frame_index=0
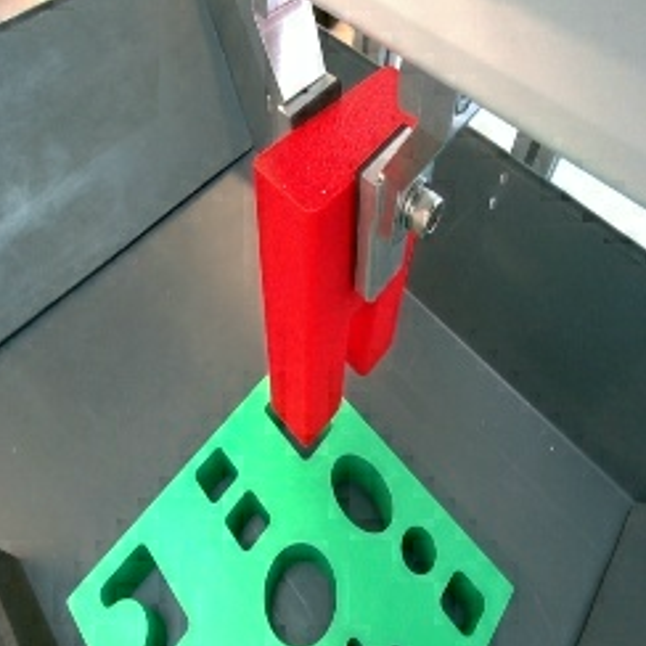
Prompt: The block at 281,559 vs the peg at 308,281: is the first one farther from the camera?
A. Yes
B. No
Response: A. Yes

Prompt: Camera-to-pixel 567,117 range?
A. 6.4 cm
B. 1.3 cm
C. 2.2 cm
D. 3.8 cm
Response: A. 6.4 cm

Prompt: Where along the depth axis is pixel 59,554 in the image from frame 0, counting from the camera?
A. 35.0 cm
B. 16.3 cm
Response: A. 35.0 cm

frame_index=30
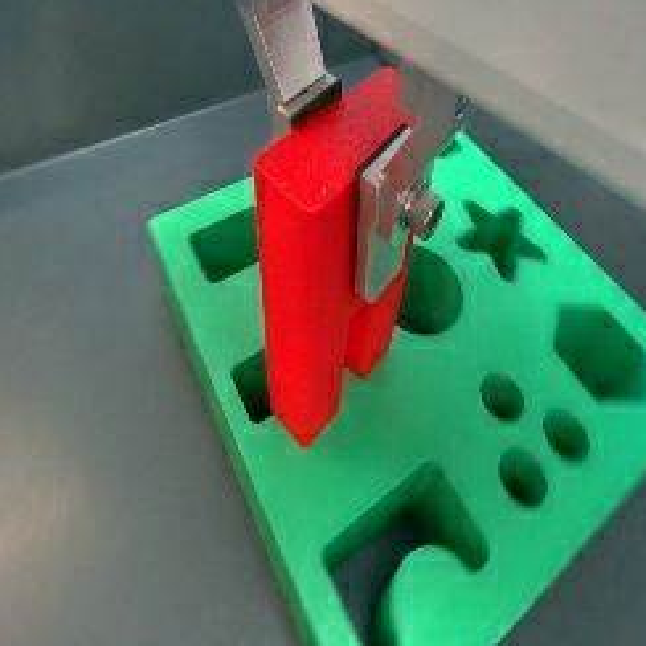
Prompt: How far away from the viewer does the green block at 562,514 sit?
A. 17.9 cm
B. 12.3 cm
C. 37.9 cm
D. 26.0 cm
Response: A. 17.9 cm

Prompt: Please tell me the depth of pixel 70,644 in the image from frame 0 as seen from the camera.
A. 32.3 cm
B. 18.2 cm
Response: A. 32.3 cm

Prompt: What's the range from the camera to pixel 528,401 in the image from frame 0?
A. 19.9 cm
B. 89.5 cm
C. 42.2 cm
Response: C. 42.2 cm

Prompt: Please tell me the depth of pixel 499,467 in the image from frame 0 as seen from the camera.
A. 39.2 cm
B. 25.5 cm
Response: A. 39.2 cm

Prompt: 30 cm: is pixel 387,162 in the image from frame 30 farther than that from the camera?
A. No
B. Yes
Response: A. No

